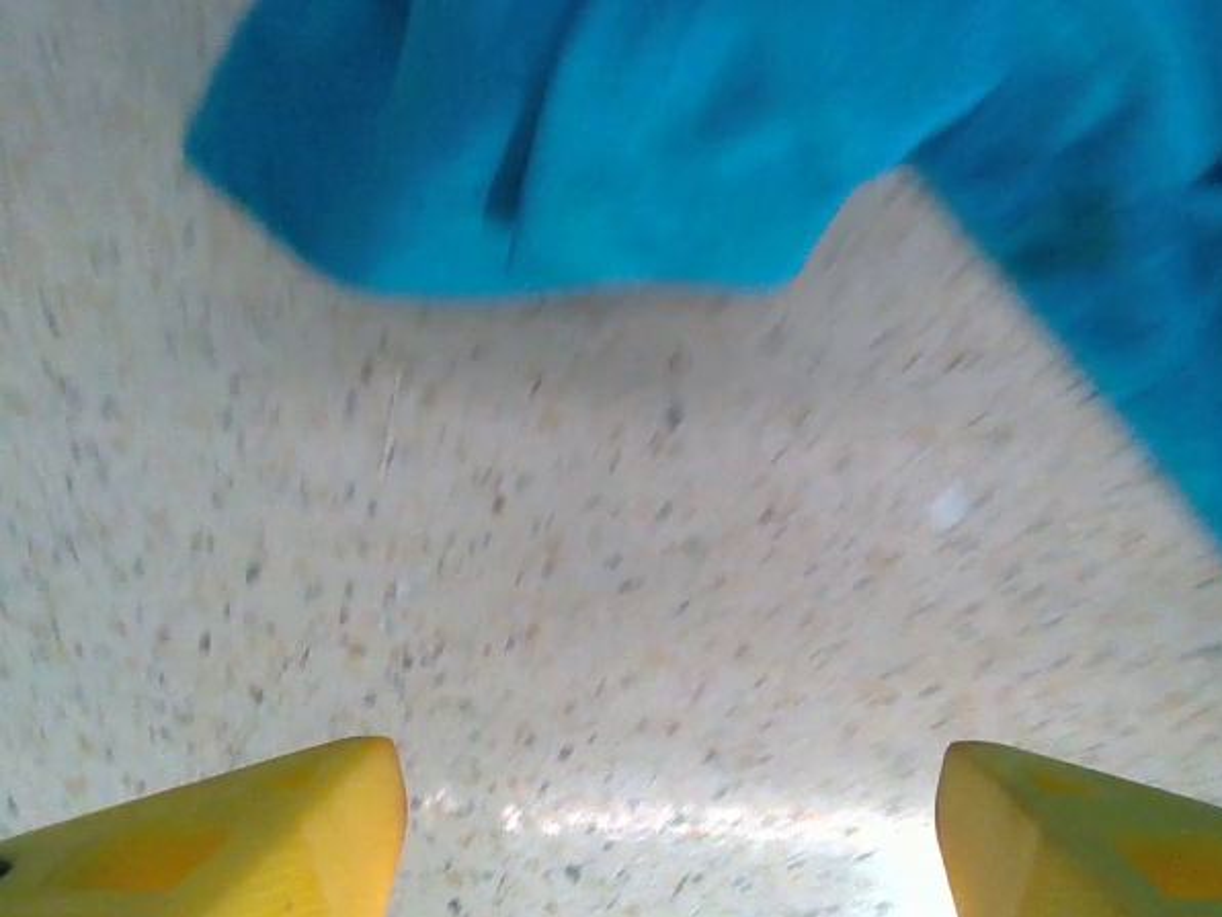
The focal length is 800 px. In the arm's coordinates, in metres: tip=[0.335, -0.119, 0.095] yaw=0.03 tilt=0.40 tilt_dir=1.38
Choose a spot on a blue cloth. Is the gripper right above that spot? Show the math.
Blue cloth: at (435, 148)
Going straight down, the gripper lands at: (634, 616)
Gap right in the picture ≈ -0.034 m
Gap up in the picture ≈ 0.087 m
Picture right, in the arm's axes = (cos(yaw), sin(yaw)) = (cos(0.03), sin(0.03)) = (1.000, 0.030)
Picture up, in the arm's axes = (-sin(yaw), cos(yaw)) = (-0.030, 1.000)
Move = gap right × picture right + gap up × picture up = -0.034 × (1.000, 0.030) + 0.087 × (-0.030, 1.000) = (-0.037, 0.086) m
New position = tip + move = (0.335, -0.119) + (-0.037, 0.086) = (0.298, -0.033) m
Distance to move = √((-0.037)² + 0.086²) = 0.094 m
Lined up (within 0.02 m)? 0.094 ≥ 0.02, so no
